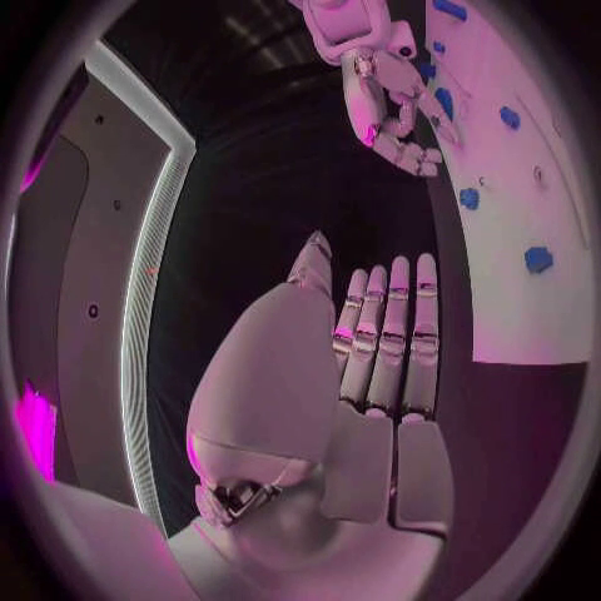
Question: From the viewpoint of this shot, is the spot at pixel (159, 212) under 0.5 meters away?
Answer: No.

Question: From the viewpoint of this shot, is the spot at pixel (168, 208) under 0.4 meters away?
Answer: No.

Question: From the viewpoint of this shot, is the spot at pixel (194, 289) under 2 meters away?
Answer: Yes.

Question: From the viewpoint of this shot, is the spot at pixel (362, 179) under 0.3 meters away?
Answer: No.

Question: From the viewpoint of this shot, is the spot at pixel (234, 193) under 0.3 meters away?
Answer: No.

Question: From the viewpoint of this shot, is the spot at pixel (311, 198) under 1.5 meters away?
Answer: Yes.

